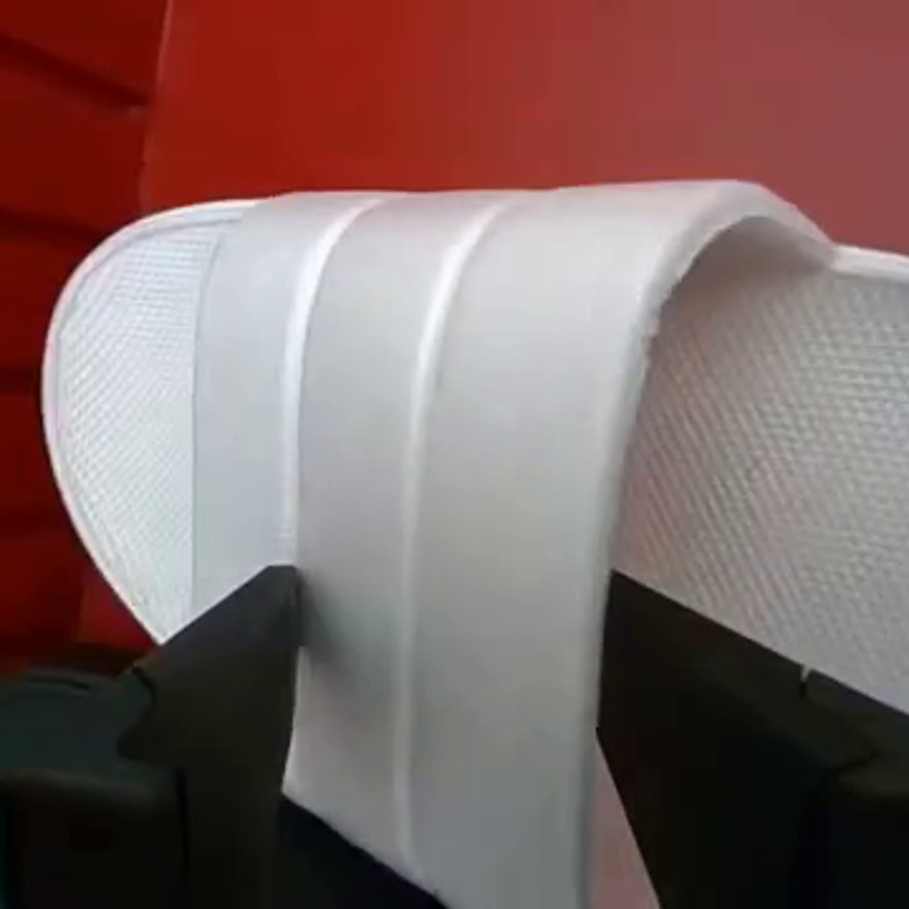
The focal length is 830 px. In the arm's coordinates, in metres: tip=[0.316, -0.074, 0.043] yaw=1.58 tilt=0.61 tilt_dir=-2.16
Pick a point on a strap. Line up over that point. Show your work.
Strap: pixel (380, 629)
Going straight down, the gripper lands at: (436, 603)
Offset right in the picture ≈ -0.006 m
Offset up in the picture ≈ -0.003 m
Picture right, in the arm's axes = (cos(yaw), sin(yaw)) = (cos(1.58), sin(1.58)) = (-0.009, 1.000)
Picture up, in the arm's axes = (-sin(yaw), cos(yaw)) = (-1.000, -0.009)
Move = offset right · picture right + offset up · picture up = -0.006 · (-0.009, 1.000) + (-0.003) · (-1.000, -0.009) = (0.003, -0.006) m
New position = tip + move = (0.316, -0.074) + (0.003, -0.006) = (0.319, -0.080) m
Length of the move = √(0.003² + (-0.006)²) = 0.007 m
Lined up to begin with (within 0.02 m)? 0.007 < 0.02, so yes
